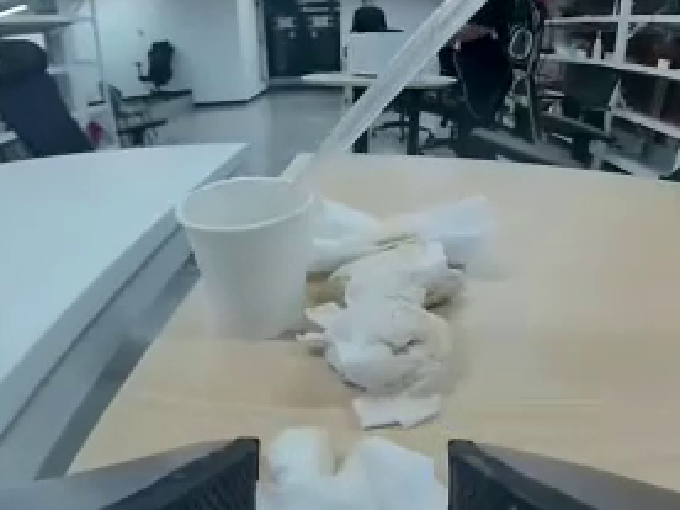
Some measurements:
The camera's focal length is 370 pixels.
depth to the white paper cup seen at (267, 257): 18 centimeters
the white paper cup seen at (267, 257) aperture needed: 6 centimeters
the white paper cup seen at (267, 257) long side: 9 centimeters
